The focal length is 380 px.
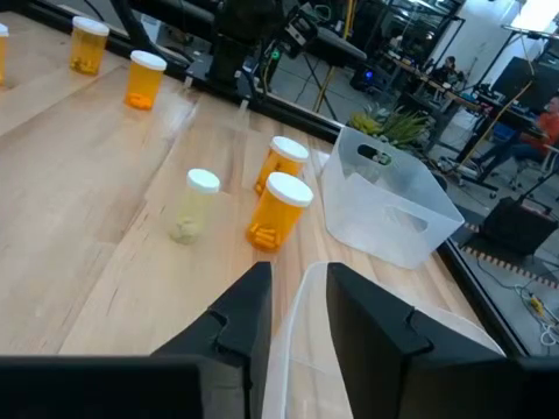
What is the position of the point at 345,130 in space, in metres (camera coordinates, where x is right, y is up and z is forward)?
(0.099, 0.119, 0.576)

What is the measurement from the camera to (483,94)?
12.969 ft

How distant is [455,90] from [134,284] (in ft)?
14.77

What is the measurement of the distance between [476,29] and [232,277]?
467.9 cm

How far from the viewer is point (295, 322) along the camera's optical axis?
1.010 feet

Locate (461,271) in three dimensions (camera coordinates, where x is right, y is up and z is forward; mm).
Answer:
(237, -81, 497)

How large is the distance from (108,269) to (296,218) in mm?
168

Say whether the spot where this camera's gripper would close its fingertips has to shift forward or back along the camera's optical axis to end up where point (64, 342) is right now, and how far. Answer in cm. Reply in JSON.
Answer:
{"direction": "forward", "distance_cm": 10.3}

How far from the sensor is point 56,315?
0.732 ft

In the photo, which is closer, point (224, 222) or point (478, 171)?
point (224, 222)

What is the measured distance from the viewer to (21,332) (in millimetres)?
207

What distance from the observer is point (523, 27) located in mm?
3821

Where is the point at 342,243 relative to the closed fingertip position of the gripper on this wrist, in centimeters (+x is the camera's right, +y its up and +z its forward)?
(6.8, -2.1, 34.0)

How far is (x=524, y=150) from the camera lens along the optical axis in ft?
12.56

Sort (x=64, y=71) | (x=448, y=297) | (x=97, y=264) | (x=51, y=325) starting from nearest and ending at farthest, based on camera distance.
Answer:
(x=51, y=325)
(x=97, y=264)
(x=448, y=297)
(x=64, y=71)

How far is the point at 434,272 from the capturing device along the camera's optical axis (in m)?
0.49

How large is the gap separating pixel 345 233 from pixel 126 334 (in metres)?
0.28

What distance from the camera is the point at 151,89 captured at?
1.642 ft

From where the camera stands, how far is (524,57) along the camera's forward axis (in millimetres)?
3815

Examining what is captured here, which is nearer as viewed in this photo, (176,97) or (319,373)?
(319,373)

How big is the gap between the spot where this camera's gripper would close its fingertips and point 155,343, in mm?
169

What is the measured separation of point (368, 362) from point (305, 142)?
64.4cm

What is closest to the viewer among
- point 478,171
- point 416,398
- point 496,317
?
point 416,398

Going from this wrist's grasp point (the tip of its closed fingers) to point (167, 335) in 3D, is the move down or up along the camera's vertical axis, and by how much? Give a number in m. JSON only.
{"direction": "down", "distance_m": 0.064}

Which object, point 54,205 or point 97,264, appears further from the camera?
point 54,205

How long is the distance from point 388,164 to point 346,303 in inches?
20.06

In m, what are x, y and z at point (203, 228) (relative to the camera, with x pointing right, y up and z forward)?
(-0.073, -0.018, 0.357)
